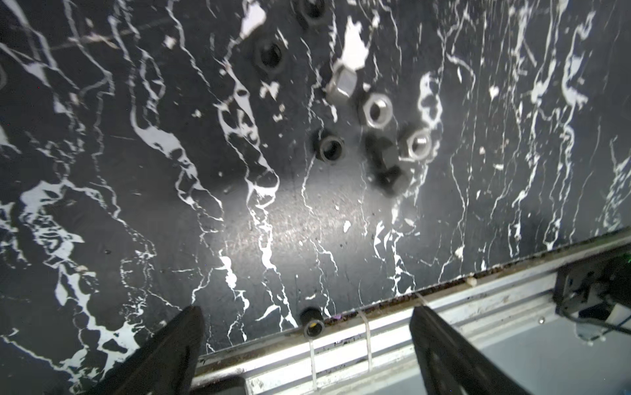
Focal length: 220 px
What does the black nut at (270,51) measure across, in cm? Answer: 2.2 centimeters, roughly.
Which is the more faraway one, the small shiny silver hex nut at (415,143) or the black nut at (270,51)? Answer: It's the small shiny silver hex nut.
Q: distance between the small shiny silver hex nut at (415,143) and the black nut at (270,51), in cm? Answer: It comes to 13.7 centimeters.
